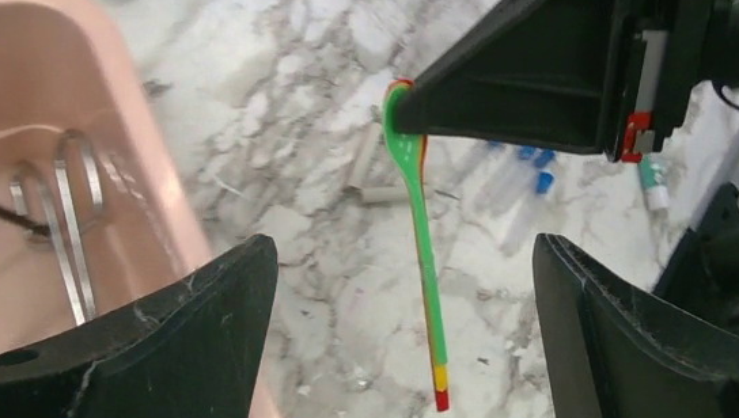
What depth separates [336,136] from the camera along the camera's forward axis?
1.395 feet

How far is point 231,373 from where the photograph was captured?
4.67 inches

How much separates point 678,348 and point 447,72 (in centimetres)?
16.1

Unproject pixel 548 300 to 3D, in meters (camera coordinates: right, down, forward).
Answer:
(0.040, 0.020, 0.128)

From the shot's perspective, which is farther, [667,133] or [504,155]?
[504,155]

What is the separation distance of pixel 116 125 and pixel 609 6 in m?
0.19

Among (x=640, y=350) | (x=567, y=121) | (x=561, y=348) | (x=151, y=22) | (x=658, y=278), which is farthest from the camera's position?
(x=658, y=278)

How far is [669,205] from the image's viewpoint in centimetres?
54.8

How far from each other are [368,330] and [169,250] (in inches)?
7.77

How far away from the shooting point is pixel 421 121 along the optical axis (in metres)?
0.23

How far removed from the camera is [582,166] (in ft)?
1.69

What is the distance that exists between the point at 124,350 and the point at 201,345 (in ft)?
0.07

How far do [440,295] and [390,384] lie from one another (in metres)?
0.07

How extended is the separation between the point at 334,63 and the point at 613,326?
38.2cm

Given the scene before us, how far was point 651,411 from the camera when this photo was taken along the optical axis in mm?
71

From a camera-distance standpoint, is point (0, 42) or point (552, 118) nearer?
point (552, 118)

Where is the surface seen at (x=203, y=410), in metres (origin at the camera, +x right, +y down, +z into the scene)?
(-0.028, 0.034, 0.105)

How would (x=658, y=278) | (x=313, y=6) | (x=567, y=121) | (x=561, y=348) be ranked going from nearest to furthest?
(x=561, y=348), (x=567, y=121), (x=313, y=6), (x=658, y=278)

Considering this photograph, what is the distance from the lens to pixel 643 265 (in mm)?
513

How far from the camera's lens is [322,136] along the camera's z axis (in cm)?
42.1

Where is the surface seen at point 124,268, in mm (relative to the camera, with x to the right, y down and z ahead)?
(-126, 30, 322)

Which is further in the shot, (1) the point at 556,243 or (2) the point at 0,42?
(2) the point at 0,42

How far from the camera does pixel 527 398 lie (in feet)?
1.41
